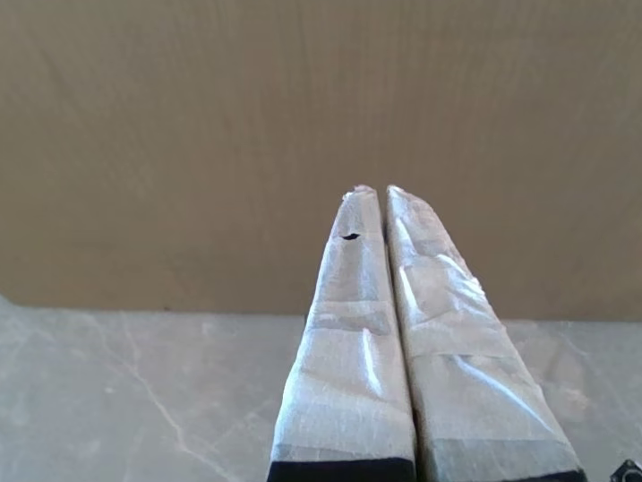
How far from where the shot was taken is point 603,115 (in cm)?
40.6

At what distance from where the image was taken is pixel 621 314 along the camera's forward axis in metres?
0.731

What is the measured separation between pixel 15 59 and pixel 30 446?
52.0cm

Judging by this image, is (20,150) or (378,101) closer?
(378,101)

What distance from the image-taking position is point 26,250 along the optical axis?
2.095 ft

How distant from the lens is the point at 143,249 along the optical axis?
62.0 cm

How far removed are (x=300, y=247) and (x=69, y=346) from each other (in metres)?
0.381

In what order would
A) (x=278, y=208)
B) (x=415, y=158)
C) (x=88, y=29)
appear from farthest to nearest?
(x=278, y=208) → (x=415, y=158) → (x=88, y=29)

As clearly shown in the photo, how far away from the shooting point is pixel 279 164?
0.474 meters

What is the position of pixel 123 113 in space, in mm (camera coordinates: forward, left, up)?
(429, 145, 93)

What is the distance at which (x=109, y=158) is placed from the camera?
0.477 m

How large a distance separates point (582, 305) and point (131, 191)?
0.535m

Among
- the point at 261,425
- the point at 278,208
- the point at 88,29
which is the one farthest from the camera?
the point at 261,425

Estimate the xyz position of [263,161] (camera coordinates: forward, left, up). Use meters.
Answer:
(0.473, 0.046, 0.064)

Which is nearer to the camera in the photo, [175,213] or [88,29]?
[88,29]

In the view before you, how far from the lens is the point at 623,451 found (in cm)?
68.2

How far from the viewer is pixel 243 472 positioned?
27.21 inches

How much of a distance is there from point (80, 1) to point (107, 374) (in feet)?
1.756

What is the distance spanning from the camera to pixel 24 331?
0.789 m

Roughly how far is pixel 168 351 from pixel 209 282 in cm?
14.0

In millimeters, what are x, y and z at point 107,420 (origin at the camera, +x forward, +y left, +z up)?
(727, 265, -222)

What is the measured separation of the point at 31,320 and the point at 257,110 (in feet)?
1.803

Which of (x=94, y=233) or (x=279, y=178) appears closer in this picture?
(x=279, y=178)
